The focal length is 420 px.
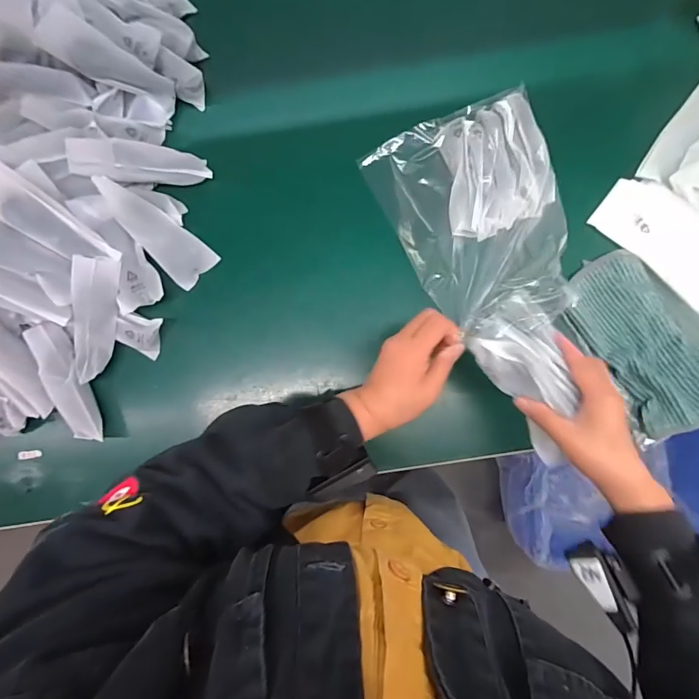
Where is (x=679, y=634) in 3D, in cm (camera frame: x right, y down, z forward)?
(25.3, 21.8, 32.6)

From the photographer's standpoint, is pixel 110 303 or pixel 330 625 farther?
pixel 110 303

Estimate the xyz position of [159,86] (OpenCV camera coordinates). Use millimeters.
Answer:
(-245, -340, 538)

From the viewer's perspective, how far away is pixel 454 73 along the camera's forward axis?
60.3 cm

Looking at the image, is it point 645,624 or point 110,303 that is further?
point 110,303

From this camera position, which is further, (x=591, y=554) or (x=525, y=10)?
(x=525, y=10)

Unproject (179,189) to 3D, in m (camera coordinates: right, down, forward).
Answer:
(-0.224, -0.212, 0.553)

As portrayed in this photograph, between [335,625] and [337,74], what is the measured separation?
0.660 metres

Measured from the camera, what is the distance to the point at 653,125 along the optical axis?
539 mm

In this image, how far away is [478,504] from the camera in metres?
1.224

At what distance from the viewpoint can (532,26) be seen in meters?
0.569

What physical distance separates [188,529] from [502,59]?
2.281 ft

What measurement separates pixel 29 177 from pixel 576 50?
0.704 meters

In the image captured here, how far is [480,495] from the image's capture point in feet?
4.007

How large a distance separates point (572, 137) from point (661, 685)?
61.7cm

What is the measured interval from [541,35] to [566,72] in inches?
2.37

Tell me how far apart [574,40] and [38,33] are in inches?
26.35

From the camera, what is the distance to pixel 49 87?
49.1 cm

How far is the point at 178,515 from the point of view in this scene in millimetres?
298

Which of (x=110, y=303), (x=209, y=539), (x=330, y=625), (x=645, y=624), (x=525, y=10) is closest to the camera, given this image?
(x=330, y=625)

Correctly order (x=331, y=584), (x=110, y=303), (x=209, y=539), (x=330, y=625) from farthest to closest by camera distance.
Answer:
(x=110, y=303) → (x=209, y=539) → (x=331, y=584) → (x=330, y=625)

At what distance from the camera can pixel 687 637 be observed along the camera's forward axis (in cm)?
32.2

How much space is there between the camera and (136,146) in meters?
0.500
